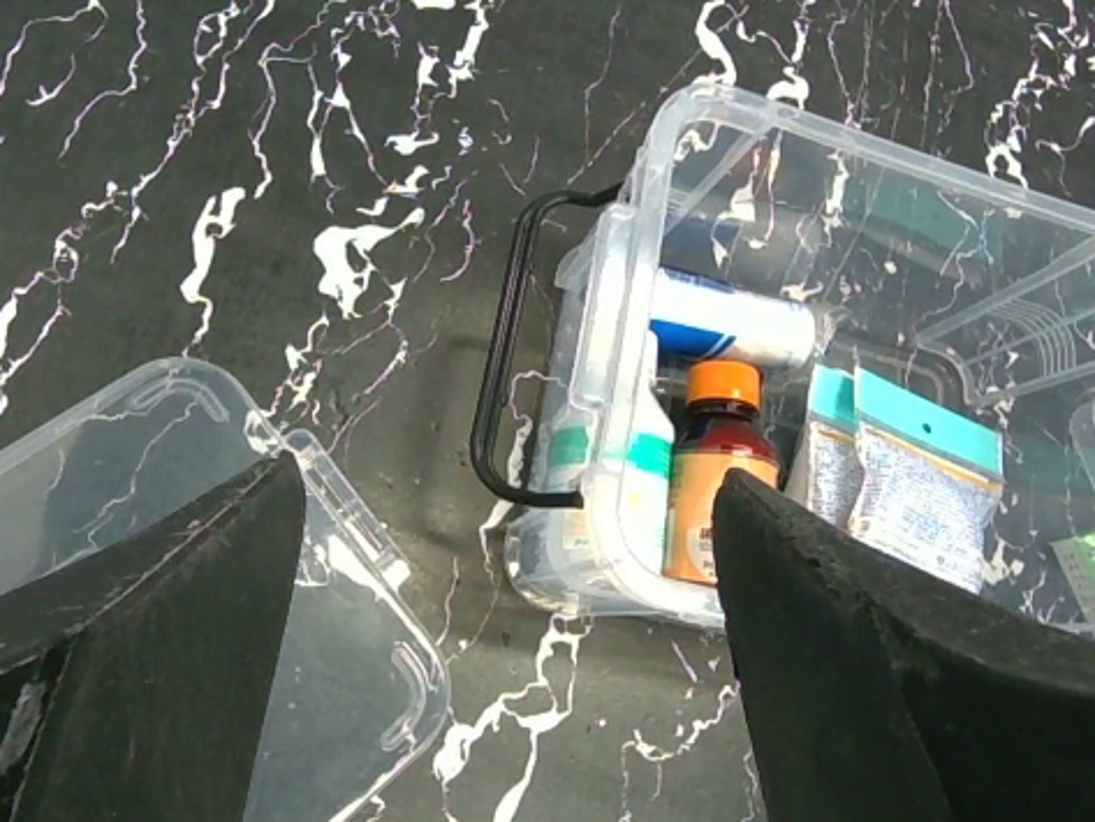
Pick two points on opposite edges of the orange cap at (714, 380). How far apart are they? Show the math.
Actual span ≈ 2.8 cm
Opposite edges: (688, 380), (760, 382)
Span in the image = sqrt((760 - 688)^2 + (382 - 380)^2) = 72 px
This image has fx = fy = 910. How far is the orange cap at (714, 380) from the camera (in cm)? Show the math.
Distance from the camera = focal length * actual span / span in the image = 910 * 2.8 / 72 = 35.4 cm
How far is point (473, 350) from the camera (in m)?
0.373
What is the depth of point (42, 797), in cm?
7.1
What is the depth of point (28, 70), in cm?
36.0
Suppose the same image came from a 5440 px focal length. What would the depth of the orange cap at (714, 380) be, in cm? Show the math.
Distance from the camera = focal length * actual span / span in the image = 5440 * 2.8 / 72 = 211.6 cm
